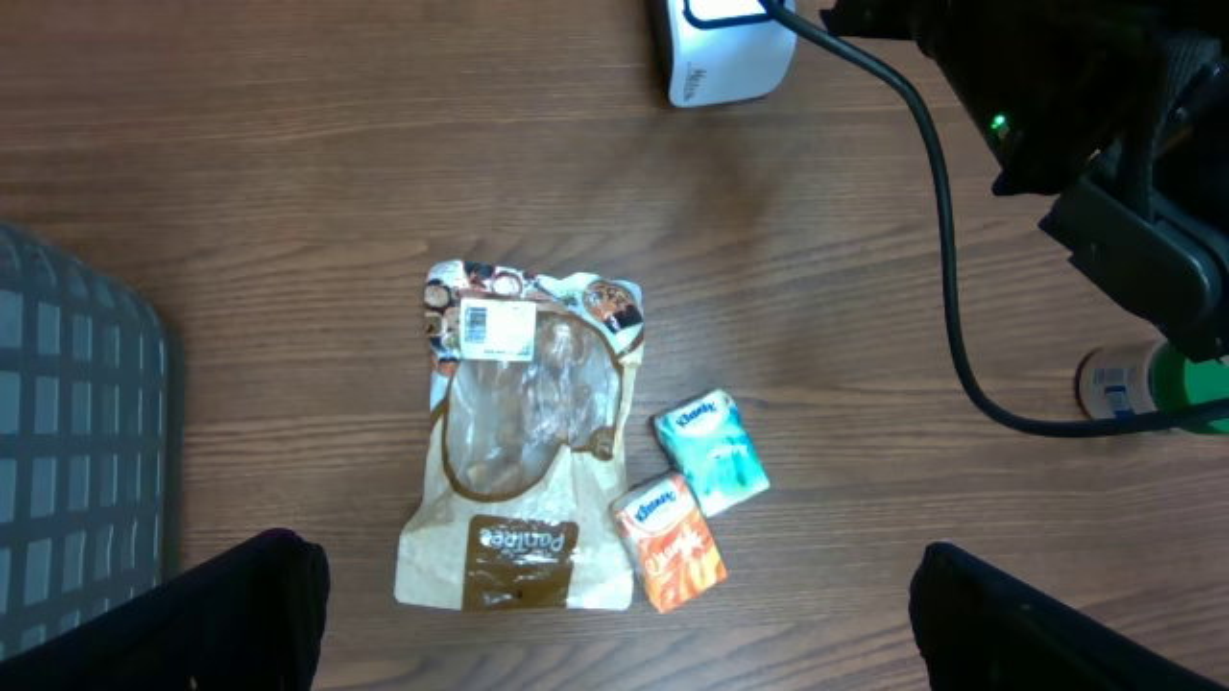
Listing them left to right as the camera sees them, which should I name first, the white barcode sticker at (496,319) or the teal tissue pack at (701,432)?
the white barcode sticker
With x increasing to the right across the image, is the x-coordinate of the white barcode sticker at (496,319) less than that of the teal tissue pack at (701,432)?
yes
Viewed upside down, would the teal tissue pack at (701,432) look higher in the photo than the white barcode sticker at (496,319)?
yes
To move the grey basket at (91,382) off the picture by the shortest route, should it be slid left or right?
left
